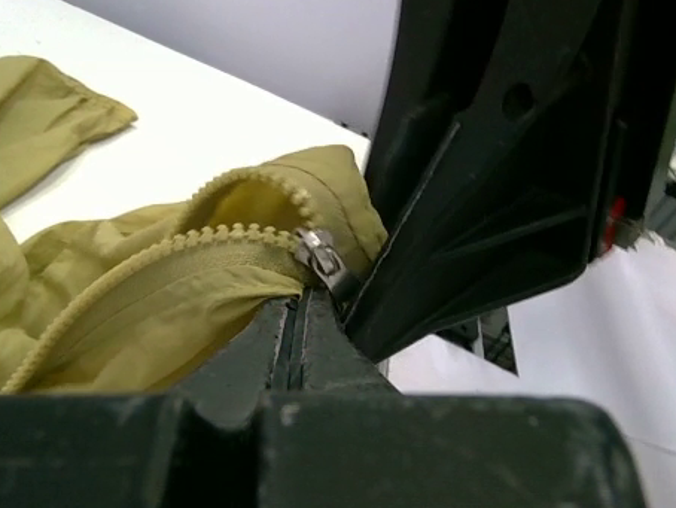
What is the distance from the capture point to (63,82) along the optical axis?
50.4 cm

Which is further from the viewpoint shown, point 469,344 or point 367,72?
point 367,72

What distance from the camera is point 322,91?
2.535 ft

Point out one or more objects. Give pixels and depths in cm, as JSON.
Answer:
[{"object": "slider", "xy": [322, 261], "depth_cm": 14.4}]

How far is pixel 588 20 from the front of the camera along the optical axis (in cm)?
12.1

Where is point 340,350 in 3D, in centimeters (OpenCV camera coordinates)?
(0.0, 1.7, 10.2)

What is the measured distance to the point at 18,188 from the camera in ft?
1.31

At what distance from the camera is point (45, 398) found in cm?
3.6

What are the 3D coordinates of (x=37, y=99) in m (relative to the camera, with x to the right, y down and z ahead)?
(-0.252, -0.130, 0.478)

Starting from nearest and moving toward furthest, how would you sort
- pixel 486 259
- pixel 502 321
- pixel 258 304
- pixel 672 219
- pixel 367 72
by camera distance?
pixel 258 304
pixel 486 259
pixel 502 321
pixel 367 72
pixel 672 219

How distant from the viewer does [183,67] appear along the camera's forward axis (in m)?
0.67

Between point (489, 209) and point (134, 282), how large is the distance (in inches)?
3.65

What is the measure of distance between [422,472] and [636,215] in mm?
159

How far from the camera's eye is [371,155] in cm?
16.2

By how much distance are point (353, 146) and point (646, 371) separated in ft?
1.30

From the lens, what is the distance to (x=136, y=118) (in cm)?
53.0

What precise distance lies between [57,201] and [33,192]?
18 millimetres

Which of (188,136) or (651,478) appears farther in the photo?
(188,136)
